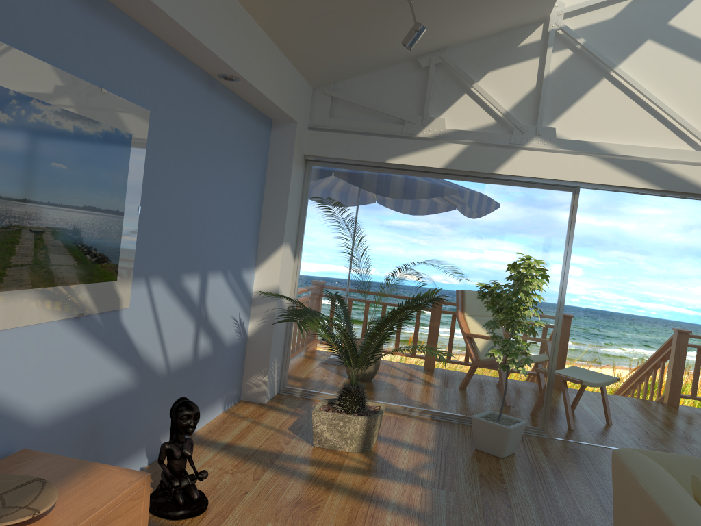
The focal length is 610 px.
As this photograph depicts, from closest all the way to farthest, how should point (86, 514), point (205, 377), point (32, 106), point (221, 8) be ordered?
point (86, 514) < point (32, 106) < point (221, 8) < point (205, 377)

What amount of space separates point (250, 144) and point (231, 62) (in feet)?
3.48

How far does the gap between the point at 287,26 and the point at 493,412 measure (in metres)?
3.00

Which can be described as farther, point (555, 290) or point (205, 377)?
point (555, 290)

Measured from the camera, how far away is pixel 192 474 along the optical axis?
288 cm

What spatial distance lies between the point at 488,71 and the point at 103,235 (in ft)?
11.1

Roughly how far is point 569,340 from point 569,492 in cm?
784

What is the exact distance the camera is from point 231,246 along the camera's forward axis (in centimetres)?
417

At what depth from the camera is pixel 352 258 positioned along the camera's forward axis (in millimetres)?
5043

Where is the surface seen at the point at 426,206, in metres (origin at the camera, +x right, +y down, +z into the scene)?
(0.62, -0.46, 4.93)

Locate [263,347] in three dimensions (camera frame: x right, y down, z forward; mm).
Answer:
(-682, 660, 4742)

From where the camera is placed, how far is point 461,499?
337cm

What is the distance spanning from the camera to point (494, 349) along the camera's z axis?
4153 mm

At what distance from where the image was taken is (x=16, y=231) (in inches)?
82.2

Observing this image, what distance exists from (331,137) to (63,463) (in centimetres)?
339

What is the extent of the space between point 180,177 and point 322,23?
4.50ft

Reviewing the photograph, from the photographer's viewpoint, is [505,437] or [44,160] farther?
[505,437]

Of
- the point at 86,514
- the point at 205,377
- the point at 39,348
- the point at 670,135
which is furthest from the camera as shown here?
the point at 670,135

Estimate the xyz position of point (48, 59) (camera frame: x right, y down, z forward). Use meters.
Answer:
(-1.07, -0.72, 2.15)

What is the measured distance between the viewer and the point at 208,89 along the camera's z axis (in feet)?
11.4

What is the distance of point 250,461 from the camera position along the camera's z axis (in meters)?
3.56

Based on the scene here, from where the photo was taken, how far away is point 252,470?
343cm

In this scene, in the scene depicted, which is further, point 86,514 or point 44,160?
point 44,160
